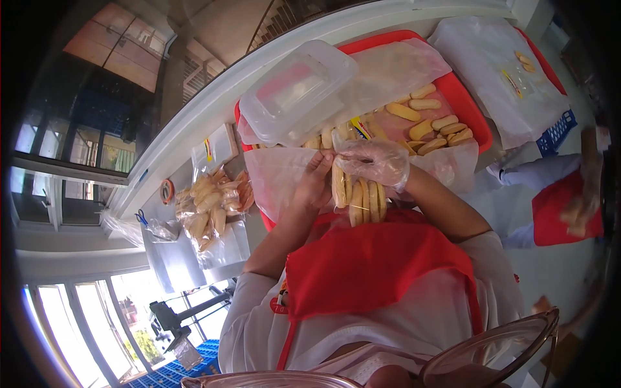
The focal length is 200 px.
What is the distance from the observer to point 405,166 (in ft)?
0.938

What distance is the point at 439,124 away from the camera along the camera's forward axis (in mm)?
430

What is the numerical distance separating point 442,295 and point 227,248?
0.617m

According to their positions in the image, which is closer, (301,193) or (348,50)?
(301,193)

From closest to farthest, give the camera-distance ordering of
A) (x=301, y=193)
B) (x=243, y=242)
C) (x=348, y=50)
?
(x=301, y=193), (x=348, y=50), (x=243, y=242)

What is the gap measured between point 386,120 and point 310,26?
0.370 metres

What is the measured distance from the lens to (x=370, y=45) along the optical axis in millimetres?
426

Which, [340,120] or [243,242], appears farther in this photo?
[243,242]

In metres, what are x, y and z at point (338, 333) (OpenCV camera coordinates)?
(0.024, 0.137, 0.163)

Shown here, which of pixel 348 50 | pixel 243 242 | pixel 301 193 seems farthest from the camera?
pixel 243 242

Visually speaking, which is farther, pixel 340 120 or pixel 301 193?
pixel 340 120

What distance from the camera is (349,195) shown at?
33.6 cm

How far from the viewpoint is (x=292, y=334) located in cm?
18.2

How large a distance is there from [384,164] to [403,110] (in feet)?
0.953

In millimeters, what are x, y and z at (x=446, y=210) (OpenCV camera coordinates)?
(225, 25, 284)

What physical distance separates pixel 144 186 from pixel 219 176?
20.90 inches

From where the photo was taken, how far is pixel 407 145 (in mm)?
443

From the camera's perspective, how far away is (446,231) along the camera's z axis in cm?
28.1

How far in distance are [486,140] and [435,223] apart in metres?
0.262

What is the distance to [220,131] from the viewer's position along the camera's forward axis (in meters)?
0.606

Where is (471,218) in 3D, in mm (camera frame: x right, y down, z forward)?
(276, 40, 266)

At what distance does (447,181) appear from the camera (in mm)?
340

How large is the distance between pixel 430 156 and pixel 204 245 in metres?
0.698
